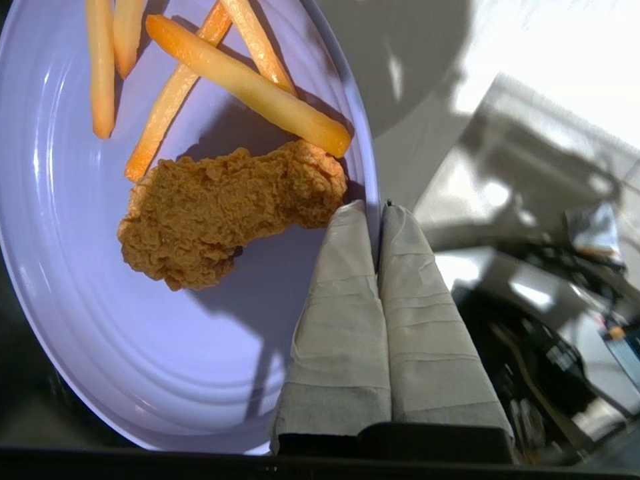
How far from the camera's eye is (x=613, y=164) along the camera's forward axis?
23.4 centimetres

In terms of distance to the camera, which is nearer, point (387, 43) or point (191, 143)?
point (191, 143)

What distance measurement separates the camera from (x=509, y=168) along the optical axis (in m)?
0.254

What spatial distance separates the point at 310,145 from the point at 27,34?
0.428 feet

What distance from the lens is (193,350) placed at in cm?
17.9

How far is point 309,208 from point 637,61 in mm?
204

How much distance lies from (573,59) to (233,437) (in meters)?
0.246

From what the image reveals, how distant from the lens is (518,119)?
243mm

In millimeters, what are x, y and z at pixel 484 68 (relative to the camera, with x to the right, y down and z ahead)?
(93, -97, 243)

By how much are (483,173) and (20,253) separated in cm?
24.4

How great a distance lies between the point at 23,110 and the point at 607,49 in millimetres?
281

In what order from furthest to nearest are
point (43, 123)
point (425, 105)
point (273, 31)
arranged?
point (425, 105)
point (43, 123)
point (273, 31)

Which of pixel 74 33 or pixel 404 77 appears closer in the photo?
pixel 74 33

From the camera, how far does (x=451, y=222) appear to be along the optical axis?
10.76 inches

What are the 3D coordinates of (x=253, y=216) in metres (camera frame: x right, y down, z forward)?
(-0.022, -0.008, 0.140)

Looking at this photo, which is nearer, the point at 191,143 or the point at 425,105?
the point at 191,143

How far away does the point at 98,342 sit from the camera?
0.191 metres

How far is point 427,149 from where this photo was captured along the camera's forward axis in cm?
26.7

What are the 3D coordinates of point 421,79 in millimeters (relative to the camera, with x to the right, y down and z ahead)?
(60, -96, 257)

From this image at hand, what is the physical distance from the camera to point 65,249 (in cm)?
19.7

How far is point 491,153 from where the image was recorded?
0.834 ft

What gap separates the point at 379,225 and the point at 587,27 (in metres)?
0.193

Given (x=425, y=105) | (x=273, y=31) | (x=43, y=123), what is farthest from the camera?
(x=425, y=105)
